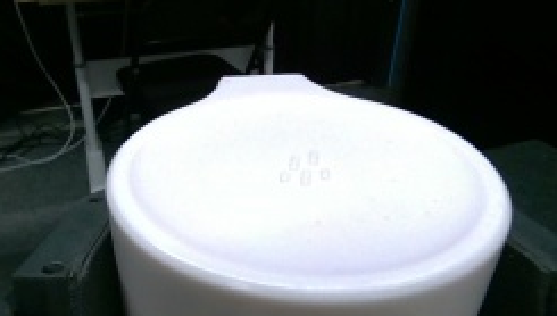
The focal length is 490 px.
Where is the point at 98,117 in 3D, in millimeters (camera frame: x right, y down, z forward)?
(-734, -167, 1973)

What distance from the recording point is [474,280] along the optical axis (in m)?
0.063

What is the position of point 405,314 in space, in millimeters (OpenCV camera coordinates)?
(15, 19, 58)

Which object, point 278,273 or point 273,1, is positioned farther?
point 273,1

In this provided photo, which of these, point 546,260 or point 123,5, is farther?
point 123,5

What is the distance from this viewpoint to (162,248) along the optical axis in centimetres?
5.9

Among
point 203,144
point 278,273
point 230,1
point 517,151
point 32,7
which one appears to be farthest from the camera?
point 32,7

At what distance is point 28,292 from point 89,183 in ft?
6.239

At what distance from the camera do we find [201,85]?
1.577 meters

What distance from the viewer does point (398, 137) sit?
3.43 inches

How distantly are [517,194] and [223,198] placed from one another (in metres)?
0.309

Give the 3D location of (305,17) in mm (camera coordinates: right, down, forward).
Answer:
(120, -649, 2351)

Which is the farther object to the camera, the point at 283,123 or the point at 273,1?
the point at 273,1

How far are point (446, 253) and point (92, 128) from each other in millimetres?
1995

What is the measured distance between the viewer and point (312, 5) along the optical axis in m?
2.340

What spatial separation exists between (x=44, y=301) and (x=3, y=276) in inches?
7.56

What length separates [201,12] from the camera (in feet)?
4.697

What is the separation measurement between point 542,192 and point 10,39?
1981 millimetres

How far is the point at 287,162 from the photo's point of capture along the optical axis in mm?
78

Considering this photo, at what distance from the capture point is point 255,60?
173.5 cm

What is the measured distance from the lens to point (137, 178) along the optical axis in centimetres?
7.1

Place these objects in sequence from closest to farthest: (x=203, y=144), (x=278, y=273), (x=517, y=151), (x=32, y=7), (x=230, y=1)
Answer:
(x=278, y=273)
(x=203, y=144)
(x=517, y=151)
(x=230, y=1)
(x=32, y=7)

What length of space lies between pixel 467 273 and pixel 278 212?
0.081 feet
